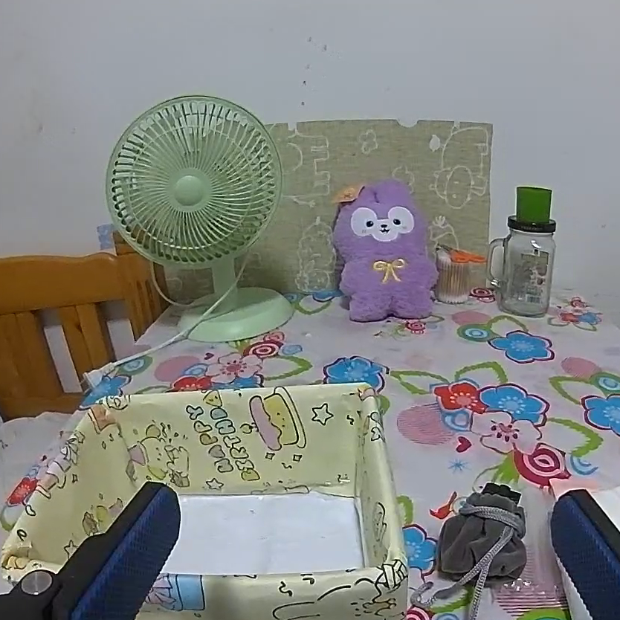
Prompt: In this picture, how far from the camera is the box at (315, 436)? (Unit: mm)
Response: 306 millimeters

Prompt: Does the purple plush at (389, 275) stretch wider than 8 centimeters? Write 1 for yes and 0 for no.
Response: 1

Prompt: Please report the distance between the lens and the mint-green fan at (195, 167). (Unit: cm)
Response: 46.3 centimeters

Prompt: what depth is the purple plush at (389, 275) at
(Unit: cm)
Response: 62.3 centimeters

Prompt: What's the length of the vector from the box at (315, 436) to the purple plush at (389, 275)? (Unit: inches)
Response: 14.3 inches

